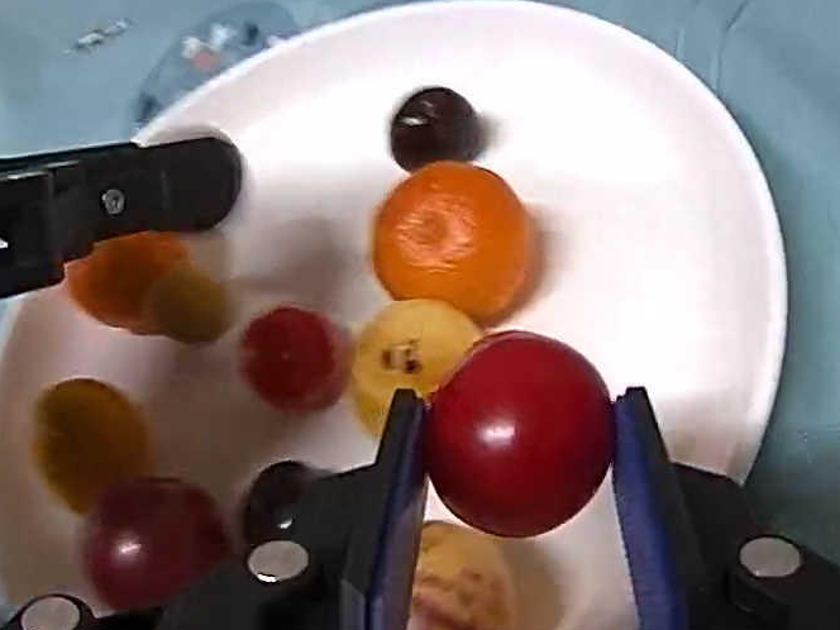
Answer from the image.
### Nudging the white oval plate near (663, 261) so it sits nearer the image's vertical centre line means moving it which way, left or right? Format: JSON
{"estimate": "left"}

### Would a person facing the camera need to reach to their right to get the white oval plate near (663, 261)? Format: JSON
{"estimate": "no"}

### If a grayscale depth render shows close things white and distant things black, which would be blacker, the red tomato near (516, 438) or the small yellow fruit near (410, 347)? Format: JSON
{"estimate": "the small yellow fruit"}

